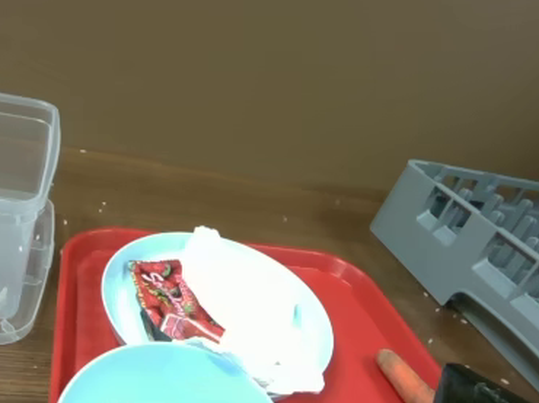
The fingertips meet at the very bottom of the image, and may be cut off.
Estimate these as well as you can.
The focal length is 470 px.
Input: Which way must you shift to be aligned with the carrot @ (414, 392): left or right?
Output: Right.
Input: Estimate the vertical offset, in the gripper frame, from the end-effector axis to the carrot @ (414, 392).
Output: Down 0.192 metres.
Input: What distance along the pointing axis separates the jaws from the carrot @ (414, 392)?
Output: 0.184 metres.
